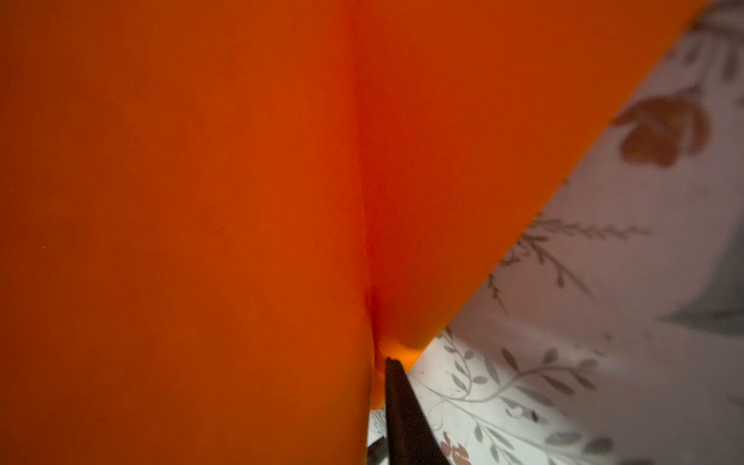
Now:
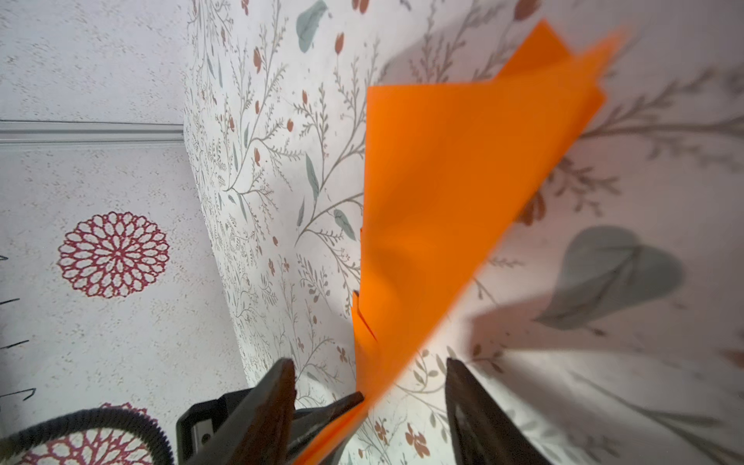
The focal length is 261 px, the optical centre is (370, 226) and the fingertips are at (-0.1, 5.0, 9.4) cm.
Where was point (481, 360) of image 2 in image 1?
[555, 369]
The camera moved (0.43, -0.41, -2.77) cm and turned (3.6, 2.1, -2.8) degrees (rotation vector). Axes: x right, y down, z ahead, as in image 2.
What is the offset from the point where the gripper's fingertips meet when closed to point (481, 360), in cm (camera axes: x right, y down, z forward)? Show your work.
Same point in image 1: (555, 369)
Lens distortion: small
Without the rotation = (555, 369) rotated by (-3.6, -2.1, 2.8) degrees = (540, 396)
Shift in x = 540 - 481 = 59 px
Pixels from centre = 540 - 370 = 170 px
Depth = (focal length * move right - pixels from centre * move ahead) / shift = (261 * 0.43 - 170 * (-2.77)) / 59 = (112.23 - (-470.9)) / 59 = 583.13 / 59 = 9.9 cm
Right of the camera ≈ 4.2 cm
Down from the camera ≈ 4.8 cm
From the fingertips = (right, down, depth) - fingertips = (4.2, 4.8, 9.9) - (-0.1, 5.0, 9.4) = (4.3, -0.2, 0.5) cm
Between the fingers? maybe
